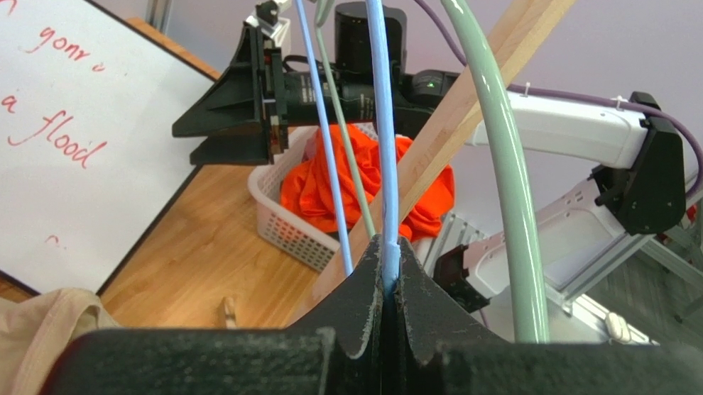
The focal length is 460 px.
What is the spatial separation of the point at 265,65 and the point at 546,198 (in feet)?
2.055

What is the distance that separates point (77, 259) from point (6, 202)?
0.309 ft

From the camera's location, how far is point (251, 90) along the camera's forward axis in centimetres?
43.3

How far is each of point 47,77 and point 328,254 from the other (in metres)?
0.387

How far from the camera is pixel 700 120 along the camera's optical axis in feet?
2.213

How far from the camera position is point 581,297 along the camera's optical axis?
0.930m

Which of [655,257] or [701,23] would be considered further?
[655,257]

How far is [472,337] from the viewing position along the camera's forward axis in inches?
2.97

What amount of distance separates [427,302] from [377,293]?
1.2 cm

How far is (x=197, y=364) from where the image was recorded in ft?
0.111

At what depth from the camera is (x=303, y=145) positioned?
28.93 inches

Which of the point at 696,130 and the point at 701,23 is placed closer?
the point at 701,23

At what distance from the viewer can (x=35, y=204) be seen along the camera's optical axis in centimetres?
51.1

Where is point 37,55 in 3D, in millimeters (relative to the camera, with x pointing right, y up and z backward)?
(-354, 161, -549)

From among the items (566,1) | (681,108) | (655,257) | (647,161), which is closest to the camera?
(566,1)

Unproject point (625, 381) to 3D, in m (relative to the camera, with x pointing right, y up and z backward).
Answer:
(0.019, -0.013, -0.031)

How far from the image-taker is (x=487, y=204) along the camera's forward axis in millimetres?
911

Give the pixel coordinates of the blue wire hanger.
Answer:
(381, 122)
